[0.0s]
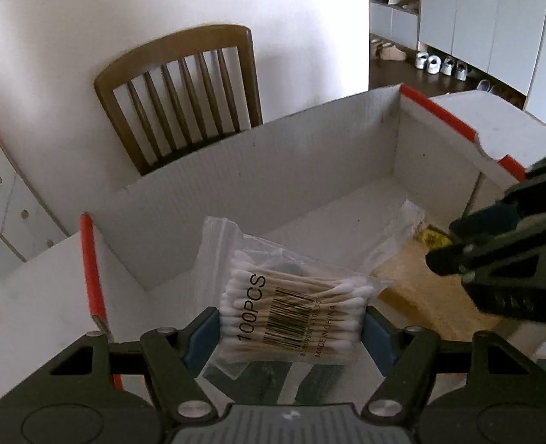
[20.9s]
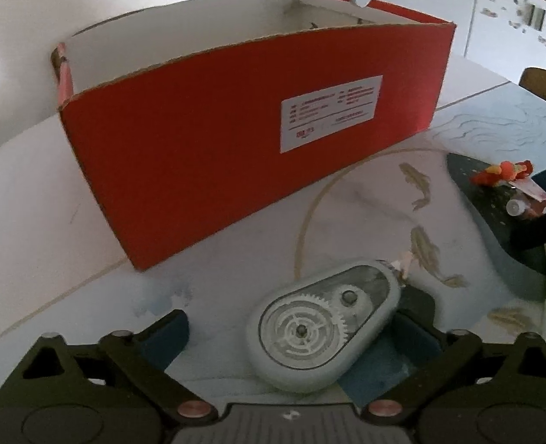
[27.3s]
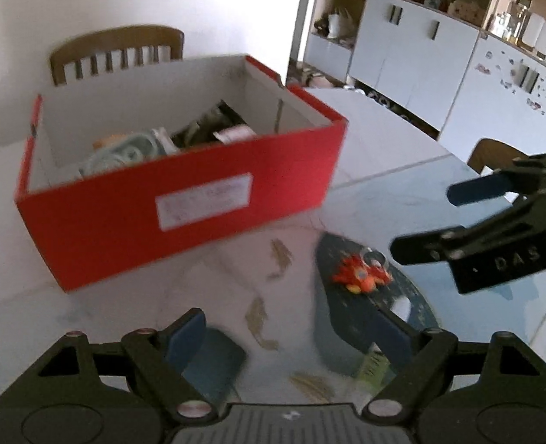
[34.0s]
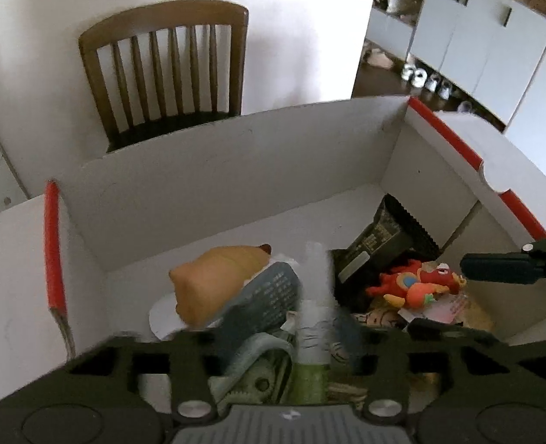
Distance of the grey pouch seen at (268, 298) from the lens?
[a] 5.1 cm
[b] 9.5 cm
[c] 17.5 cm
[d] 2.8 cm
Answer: c
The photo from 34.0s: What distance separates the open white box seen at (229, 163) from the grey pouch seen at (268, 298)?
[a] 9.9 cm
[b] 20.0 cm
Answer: a
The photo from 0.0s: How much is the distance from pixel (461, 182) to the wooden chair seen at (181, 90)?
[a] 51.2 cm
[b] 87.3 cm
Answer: b
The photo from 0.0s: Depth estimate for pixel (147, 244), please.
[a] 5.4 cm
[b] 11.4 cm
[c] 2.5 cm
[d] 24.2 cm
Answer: d
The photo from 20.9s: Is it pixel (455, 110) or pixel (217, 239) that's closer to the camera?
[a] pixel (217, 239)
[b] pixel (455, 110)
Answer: a
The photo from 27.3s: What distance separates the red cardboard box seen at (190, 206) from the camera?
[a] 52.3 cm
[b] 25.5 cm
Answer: b
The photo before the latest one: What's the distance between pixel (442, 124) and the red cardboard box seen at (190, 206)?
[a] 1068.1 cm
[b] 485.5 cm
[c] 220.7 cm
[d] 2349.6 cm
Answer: c
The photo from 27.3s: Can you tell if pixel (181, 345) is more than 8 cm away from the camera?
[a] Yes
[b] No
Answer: a
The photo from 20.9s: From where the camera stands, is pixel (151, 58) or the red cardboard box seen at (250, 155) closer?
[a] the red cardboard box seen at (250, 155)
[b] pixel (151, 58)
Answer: a
